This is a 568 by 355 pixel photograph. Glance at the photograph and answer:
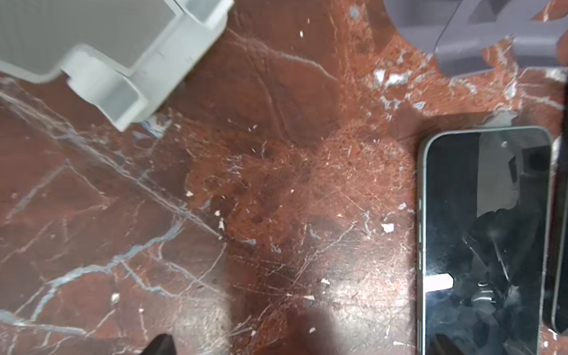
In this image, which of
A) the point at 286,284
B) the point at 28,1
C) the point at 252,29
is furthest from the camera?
the point at 286,284

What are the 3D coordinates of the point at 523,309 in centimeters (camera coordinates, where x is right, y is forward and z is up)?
(13.5, 17.9, -6.9)

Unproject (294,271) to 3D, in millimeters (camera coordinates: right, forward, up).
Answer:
(6, 170, -45)

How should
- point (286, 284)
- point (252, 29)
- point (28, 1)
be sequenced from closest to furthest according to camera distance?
point (28, 1), point (252, 29), point (286, 284)

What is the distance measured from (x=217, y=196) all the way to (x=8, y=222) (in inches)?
3.58

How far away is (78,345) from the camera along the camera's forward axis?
16.6cm

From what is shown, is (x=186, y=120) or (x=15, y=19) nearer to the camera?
(x=15, y=19)

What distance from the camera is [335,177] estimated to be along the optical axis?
0.540 ft

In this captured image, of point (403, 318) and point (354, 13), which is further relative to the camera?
point (403, 318)

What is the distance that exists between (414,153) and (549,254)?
0.104 metres

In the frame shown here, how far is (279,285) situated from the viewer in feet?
0.560

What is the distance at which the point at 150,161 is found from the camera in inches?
6.13

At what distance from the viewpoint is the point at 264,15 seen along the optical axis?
150 mm

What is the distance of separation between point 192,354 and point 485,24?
0.194 meters

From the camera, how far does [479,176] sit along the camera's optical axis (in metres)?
0.162

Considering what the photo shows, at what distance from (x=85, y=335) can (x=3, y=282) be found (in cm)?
4.2

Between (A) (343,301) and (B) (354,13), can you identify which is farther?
(A) (343,301)

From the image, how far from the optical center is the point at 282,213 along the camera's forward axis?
0.165 m

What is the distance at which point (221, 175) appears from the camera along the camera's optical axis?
15.9 centimetres

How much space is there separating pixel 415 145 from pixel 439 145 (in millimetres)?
12

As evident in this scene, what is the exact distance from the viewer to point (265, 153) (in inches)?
6.28

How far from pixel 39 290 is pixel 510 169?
0.772ft

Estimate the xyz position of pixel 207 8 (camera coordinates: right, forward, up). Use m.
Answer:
(-0.030, 0.133, 0.064)
